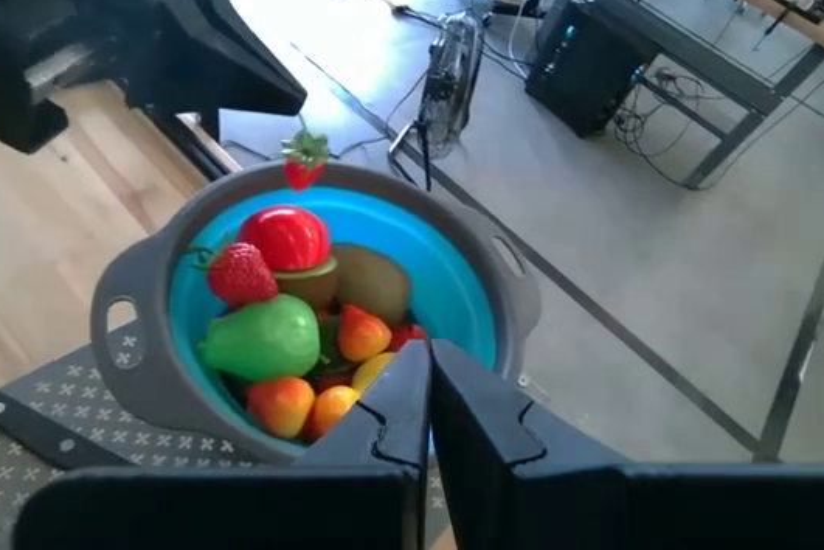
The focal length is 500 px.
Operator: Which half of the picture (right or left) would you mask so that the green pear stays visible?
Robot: Right.
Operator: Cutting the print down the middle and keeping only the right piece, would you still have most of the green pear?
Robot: No.
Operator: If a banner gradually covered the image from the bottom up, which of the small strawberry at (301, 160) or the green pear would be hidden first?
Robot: The green pear.
